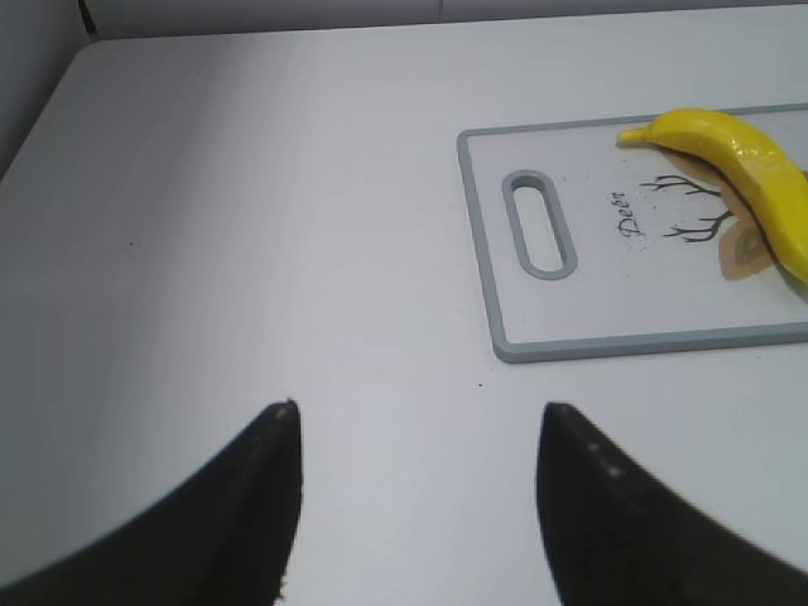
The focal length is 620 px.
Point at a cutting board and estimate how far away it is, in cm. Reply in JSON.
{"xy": [505, 265], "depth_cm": 43.4}
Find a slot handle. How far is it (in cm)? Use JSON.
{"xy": [539, 224], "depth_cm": 46.1}
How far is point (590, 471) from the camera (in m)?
0.091
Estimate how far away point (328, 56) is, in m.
0.626
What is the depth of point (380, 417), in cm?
37.0
